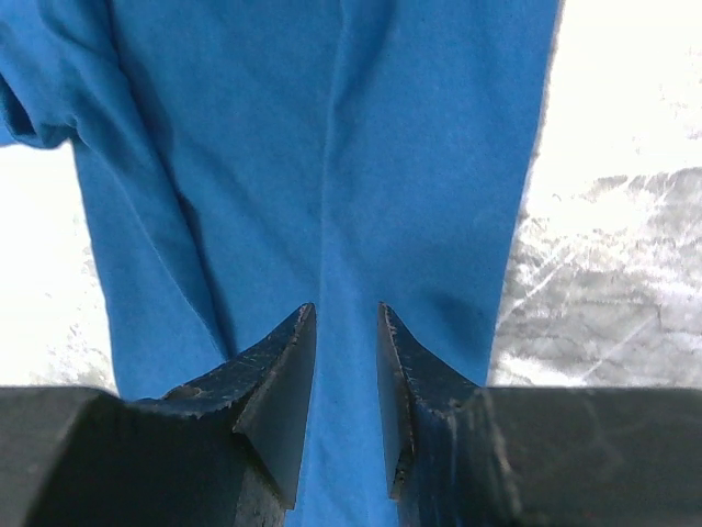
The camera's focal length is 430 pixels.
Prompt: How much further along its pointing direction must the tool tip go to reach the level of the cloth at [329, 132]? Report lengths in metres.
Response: 0.062m

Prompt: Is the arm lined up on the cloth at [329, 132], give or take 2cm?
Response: No

